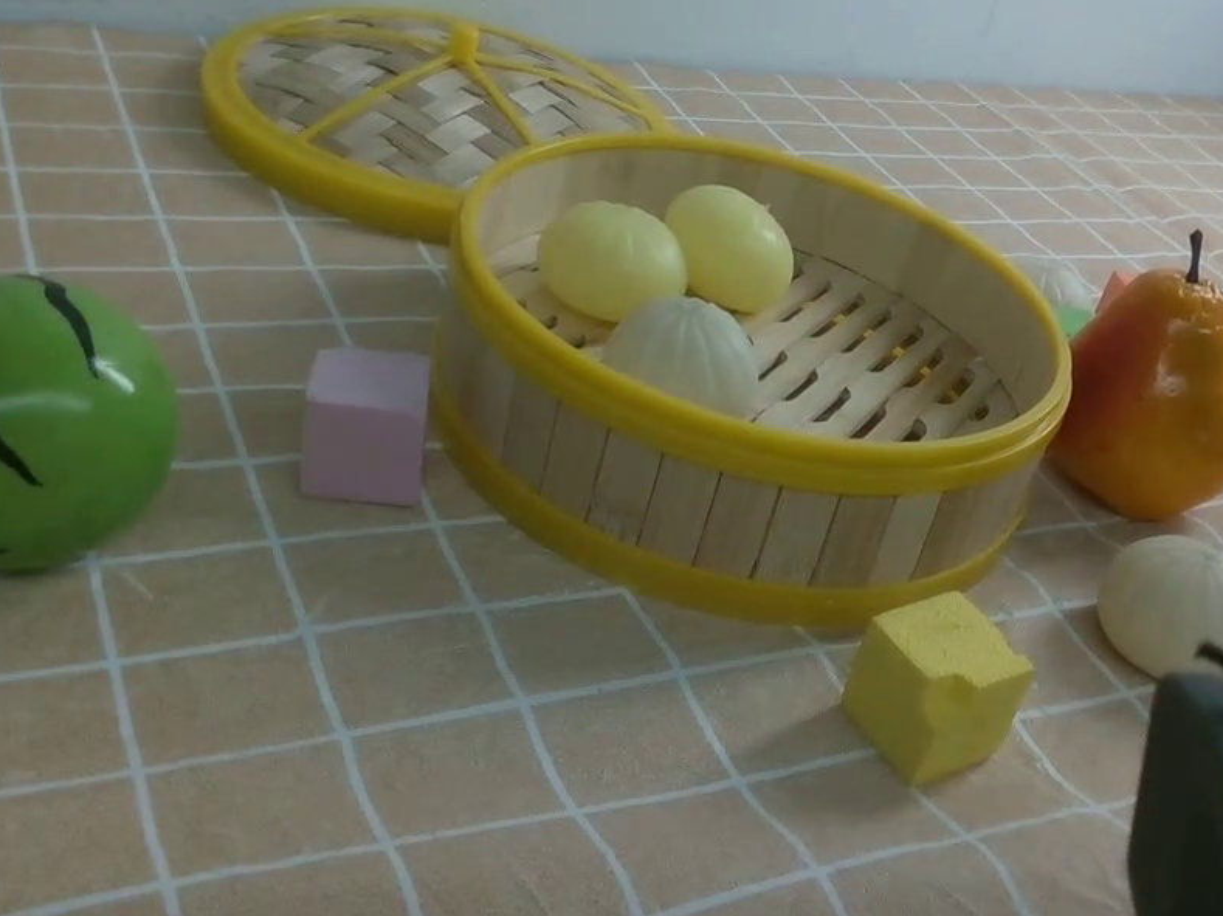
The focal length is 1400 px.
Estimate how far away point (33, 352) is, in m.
0.341
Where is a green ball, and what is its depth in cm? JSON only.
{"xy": [11, 403], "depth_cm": 33.6}
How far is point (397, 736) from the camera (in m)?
0.358
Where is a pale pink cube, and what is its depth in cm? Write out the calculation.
Location: (369, 383)
Endpoints: (358, 502), (371, 350)
Span in pixels = sqrt((371 - 358)**2 + (502 - 350)**2) = 153 px
Physical span ~ 4.7 cm
Distance = focal length * physical span / span in pixels = 1400 * 4.7 / 153 = 43.0 cm
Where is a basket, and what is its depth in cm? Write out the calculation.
Location: (823, 512)
Endpoints: (450, 302), (1037, 461)
Span in pixels = sqrt((1037 - 450)**2 + (461 - 302)**2) = 608 px
Physical span ~ 19.4 cm
Distance = focal length * physical span / span in pixels = 1400 * 19.4 / 608 = 44.7 cm
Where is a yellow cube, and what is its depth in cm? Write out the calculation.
Location: (941, 678)
Endpoints: (873, 620), (994, 753)
Span in pixels = sqrt((994 - 873)**2 + (753 - 620)**2) = 180 px
Physical span ~ 5.3 cm
Distance = focal length * physical span / span in pixels = 1400 * 5.3 / 180 = 41.2 cm
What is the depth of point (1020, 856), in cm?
37.7
